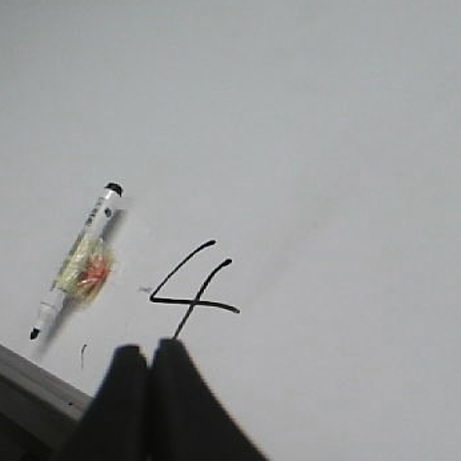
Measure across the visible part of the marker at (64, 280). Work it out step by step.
Real size ≈ 12.9 cm
Edges: (33, 338), (117, 184)
Size in the image = √((117 − 33)² + (338 − 184)²) = 175 px
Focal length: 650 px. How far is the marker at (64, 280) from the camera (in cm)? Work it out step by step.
Distance from the camera = focal length × real size / size in the image = 650 × 12.9 / 175 = 47.9 cm
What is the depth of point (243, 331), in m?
0.390
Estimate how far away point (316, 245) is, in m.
0.397
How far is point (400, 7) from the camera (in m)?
0.472
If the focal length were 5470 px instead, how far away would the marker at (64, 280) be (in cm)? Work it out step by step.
Distance from the camera = focal length × real size / size in the image = 5470 × 12.9 / 175 = 403.2 cm
